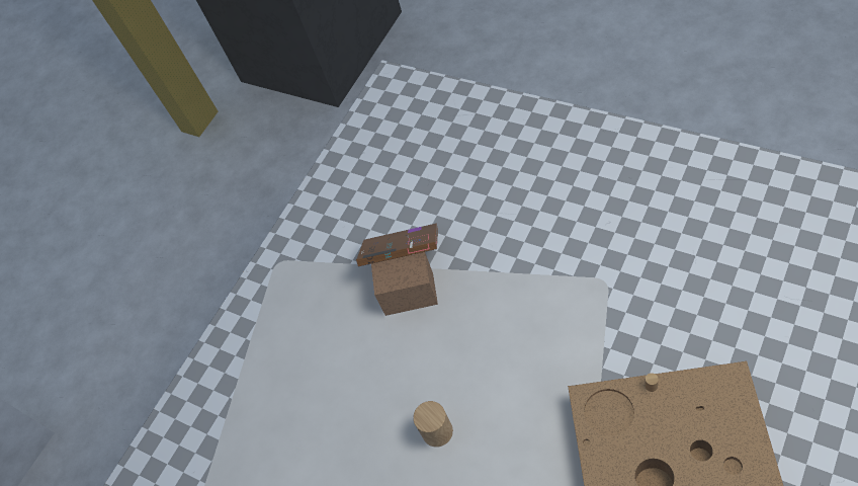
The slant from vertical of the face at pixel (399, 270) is 90 degrees.
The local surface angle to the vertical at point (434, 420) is 90 degrees.
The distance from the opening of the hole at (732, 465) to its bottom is 7 millimetres.
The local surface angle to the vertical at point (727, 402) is 90 degrees.
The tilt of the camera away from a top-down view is 35 degrees.
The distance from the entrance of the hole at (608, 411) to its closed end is 5 millimetres.
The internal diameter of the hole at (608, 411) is 50 millimetres.
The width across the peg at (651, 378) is 13 millimetres.
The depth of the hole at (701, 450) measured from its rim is 24 millimetres.
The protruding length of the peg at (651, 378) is 18 millimetres.
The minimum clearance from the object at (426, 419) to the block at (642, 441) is 129 millimetres.
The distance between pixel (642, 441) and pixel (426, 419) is 218 millimetres.
